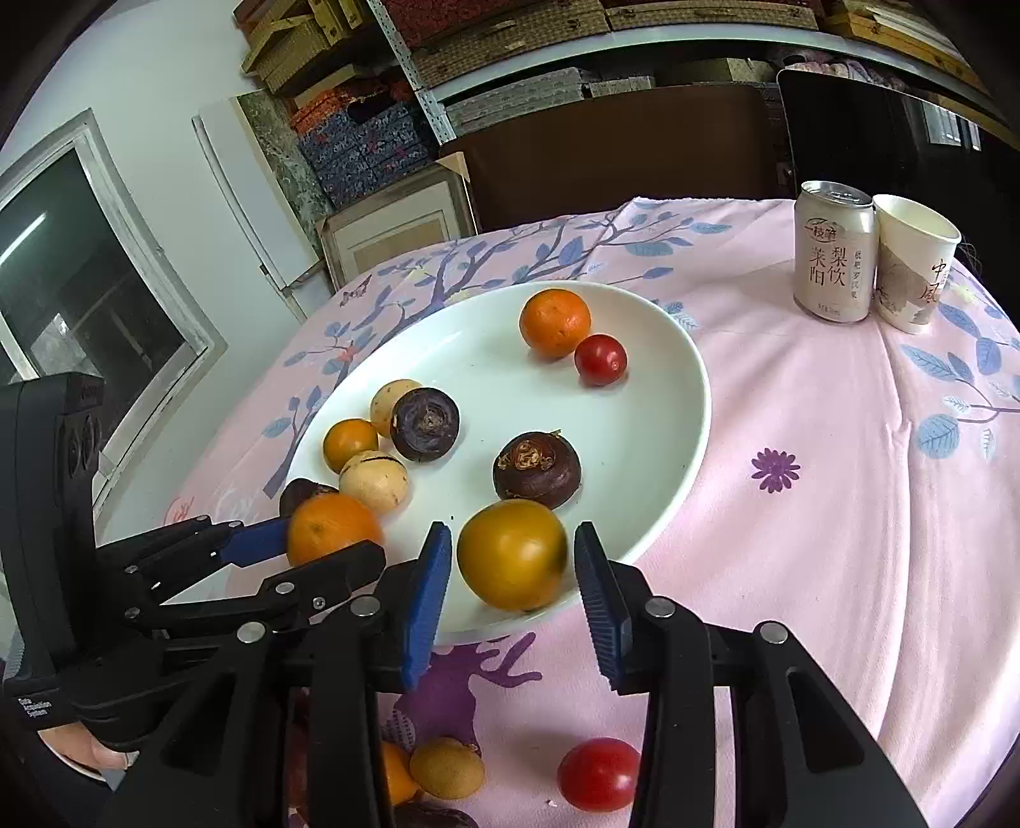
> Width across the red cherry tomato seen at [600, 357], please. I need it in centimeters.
About 2.9 cm, judging by the image.
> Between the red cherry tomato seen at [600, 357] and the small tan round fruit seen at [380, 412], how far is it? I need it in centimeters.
That's roughly 13.5 cm.
